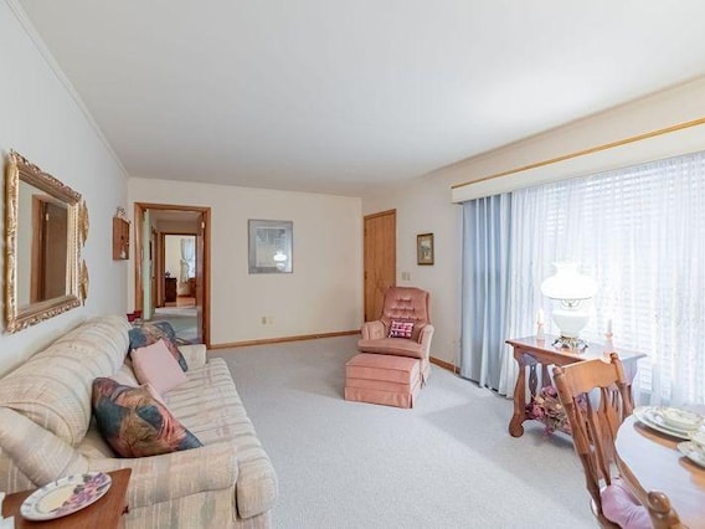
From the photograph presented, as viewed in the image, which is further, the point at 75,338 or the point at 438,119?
the point at 438,119

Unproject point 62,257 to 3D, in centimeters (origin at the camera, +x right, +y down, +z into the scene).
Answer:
(-159, -4, 209)

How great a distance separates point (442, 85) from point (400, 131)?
812 mm

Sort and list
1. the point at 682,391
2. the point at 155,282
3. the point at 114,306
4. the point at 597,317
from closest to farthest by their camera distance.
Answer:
the point at 682,391
the point at 597,317
the point at 114,306
the point at 155,282

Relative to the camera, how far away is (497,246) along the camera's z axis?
11.4 feet

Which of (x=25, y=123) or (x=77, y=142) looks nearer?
(x=25, y=123)

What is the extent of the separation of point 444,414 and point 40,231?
288 centimetres

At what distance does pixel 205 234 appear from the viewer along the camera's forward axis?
5.22m

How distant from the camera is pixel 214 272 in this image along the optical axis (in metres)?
5.25

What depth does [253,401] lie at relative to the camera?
3.29 meters

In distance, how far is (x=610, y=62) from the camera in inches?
74.9

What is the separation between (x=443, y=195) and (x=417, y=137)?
131 cm

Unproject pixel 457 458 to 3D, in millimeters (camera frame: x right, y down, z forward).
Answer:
(666, 1227, 2318)

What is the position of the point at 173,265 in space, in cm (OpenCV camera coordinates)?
(-542, 2, 1143)

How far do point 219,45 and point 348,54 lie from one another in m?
0.63

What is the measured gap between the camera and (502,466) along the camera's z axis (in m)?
2.23

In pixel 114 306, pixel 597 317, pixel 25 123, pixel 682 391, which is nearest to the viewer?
pixel 25 123

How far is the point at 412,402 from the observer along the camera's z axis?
124 inches

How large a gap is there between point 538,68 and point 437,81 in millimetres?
539

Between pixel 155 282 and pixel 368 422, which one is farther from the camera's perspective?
pixel 155 282

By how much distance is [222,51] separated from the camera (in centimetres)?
188

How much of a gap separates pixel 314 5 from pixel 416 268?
360 centimetres

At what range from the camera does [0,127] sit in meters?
1.43
